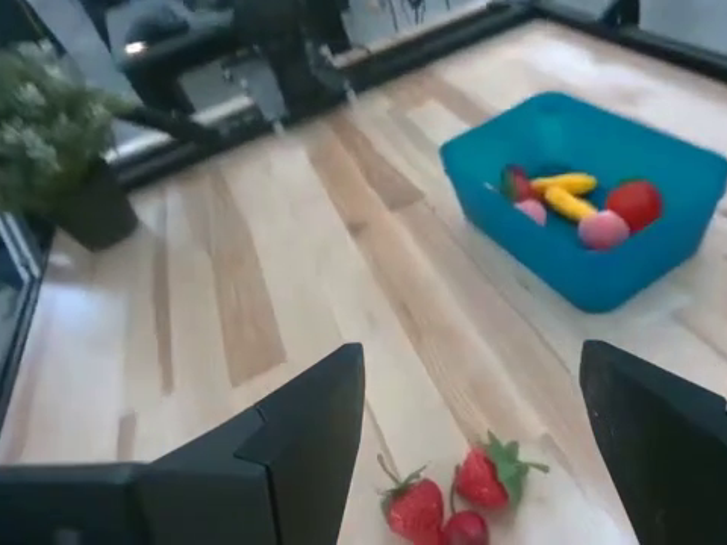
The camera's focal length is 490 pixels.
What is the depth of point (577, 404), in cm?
29.1
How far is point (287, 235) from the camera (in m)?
0.488
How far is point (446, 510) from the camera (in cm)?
26.6
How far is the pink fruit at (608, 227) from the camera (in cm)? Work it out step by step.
Actual size ≈ 3.2 cm
Edge pixels: (581, 241), (623, 220)
Apparent size = √((623 − 581)² + (241 − 220)²) = 47 px
Distance = focal length × actual size ÷ apparent size = 490 × 3.2 ÷ 47 = 33.4 cm
